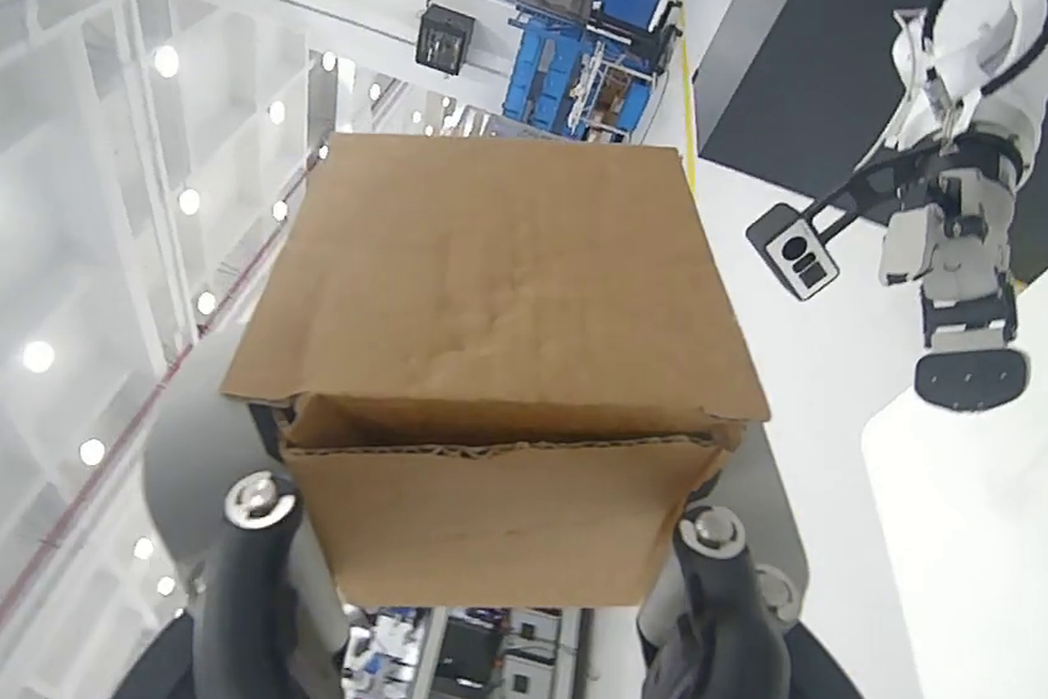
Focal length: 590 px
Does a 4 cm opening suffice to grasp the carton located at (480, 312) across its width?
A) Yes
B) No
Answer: B
